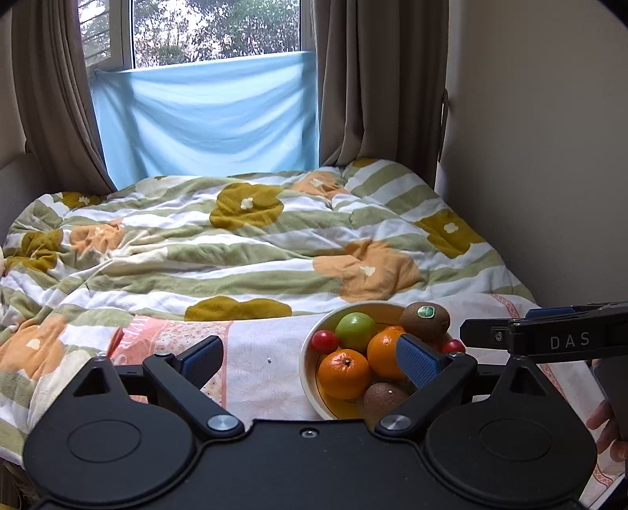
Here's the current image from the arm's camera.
Q: Considering the gripper fingers open to 1cm, is the red tomato at pixel x=324, y=342 too wide to fit between them? True or false?
A: true
Q: where is the bowl at pixel x=387, y=314 relative to the red tomato at pixel x=324, y=342 in camera left/right, up/down, forward/back terms? Measure in cm. Use signs: + is right and up and forward.
A: 9.1, 2.3, 6.2
